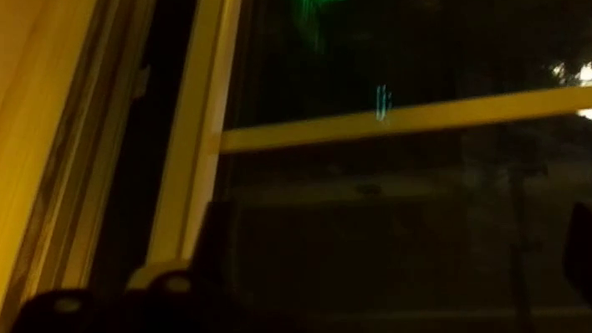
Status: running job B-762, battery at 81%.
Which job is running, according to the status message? The job running is B-762.
depth of pixel (365,211)
Answer in cm. No need to be exact. Leave out the unit. 37
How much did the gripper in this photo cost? I can't tell what the gripper cost from a photo.
Do you think pixel (259,258) or the rail seen at (214,22) is closer to the camera? pixel (259,258)
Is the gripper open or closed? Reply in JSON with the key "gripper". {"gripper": "open"}
Report the depth value at pixel (35,43). Answer in cm. No need to be exact. Leave out the unit. 48
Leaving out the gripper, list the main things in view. A window, its frame, a green glow, bright spots
Estimate depth: pixel (504,197). Answer in cm. No need to be exact. Leave out the unit. 35
